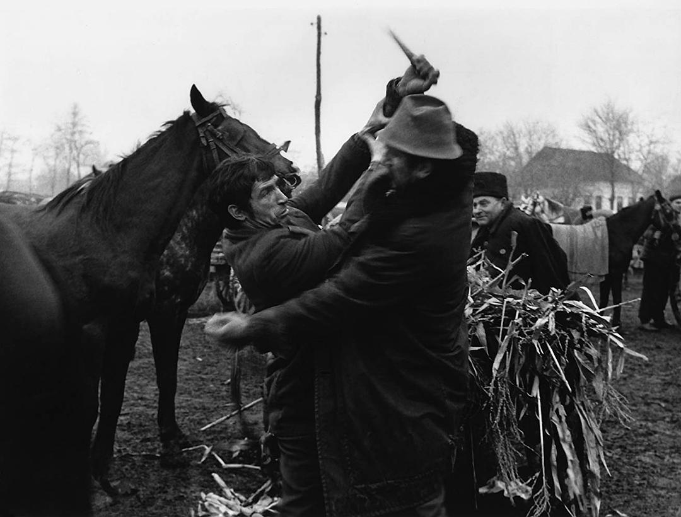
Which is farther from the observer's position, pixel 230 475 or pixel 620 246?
pixel 620 246

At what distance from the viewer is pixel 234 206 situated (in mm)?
2354

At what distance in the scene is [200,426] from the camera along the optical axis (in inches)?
222

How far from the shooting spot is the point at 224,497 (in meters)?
3.99

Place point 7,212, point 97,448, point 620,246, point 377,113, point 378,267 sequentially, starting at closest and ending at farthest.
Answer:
point 378,267 → point 377,113 → point 7,212 → point 97,448 → point 620,246

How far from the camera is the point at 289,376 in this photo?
231 centimetres

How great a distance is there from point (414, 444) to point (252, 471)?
109 inches

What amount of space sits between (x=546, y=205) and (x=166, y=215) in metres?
12.3

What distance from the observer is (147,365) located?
8.01 metres

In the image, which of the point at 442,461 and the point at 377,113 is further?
the point at 377,113

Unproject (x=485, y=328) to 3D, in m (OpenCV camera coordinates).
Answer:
(0.77, 0.37, 3.68)

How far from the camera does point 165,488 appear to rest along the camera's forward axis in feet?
14.1

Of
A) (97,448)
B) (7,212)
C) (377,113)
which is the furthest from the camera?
(97,448)

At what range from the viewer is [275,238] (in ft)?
7.14

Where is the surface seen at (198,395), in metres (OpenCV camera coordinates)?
(-1.38, 1.33, 6.73)

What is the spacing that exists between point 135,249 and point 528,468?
2.48 meters

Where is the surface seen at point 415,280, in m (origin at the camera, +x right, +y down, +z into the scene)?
(0.22, 0.07, 2.08)

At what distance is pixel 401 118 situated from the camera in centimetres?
208

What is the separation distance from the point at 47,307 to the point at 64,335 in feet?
0.56

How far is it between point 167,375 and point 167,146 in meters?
1.65

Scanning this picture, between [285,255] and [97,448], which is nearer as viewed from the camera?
[285,255]

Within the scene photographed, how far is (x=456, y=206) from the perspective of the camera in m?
2.17

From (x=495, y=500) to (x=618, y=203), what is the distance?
111 feet
